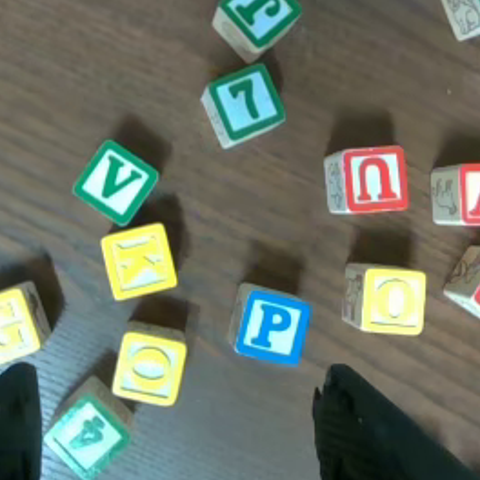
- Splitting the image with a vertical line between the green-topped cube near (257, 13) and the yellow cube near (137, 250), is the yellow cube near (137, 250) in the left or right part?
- Left.
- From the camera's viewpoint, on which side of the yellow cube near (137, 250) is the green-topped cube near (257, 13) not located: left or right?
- Left.
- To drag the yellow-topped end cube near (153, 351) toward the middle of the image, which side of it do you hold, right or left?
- Right.
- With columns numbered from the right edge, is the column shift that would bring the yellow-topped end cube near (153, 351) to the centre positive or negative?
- Negative.
